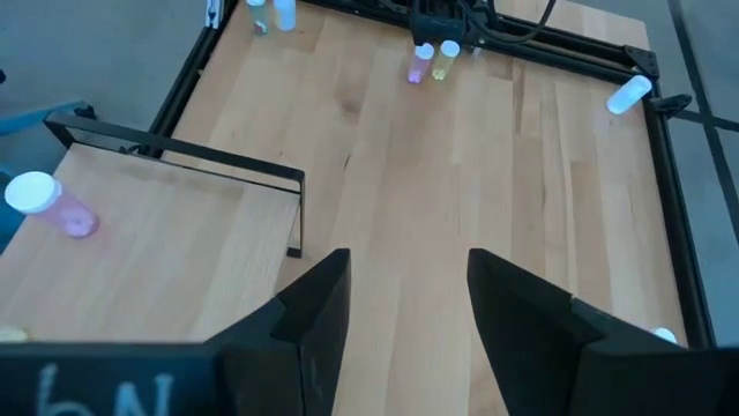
Operator: From the tips of the fingers, how far forward along the approach axis is the pink bottle @ (37, 195) in centimeters?
Robot: 11.9
Operator: What direction, left or right, puts the gripper in line with the pink bottle @ (37, 195)?
Robot: left
